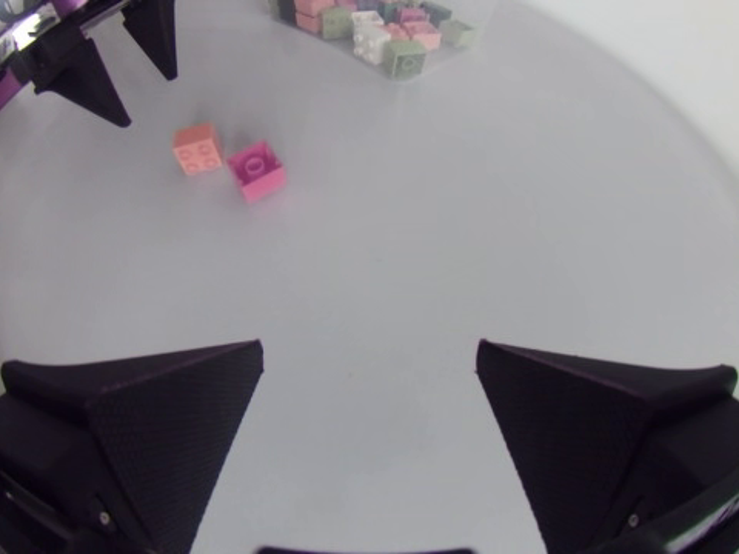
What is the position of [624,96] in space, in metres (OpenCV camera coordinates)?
(0.352, -0.245, 0.339)

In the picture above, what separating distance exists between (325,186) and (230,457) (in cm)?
18.8

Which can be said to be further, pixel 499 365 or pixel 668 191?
pixel 668 191

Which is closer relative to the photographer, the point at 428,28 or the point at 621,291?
the point at 621,291

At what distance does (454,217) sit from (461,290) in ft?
0.177

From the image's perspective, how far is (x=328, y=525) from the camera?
6.28 inches

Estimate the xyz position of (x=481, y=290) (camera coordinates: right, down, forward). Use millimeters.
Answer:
(72, 9, 219)

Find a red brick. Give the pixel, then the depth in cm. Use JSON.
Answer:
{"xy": [257, 170], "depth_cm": 21.9}

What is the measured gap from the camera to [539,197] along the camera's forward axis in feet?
0.825

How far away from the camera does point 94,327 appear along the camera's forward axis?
190 millimetres

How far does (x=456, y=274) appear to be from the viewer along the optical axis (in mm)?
222

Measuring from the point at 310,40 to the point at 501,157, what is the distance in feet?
0.800

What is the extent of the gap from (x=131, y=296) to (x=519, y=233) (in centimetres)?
27.9

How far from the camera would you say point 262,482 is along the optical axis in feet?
0.546

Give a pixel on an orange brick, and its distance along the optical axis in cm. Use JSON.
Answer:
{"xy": [197, 150], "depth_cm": 22.1}

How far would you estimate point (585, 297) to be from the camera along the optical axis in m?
0.221

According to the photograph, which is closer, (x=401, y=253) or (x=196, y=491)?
(x=196, y=491)

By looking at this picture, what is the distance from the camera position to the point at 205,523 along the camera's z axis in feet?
0.498

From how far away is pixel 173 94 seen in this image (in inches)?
10.98
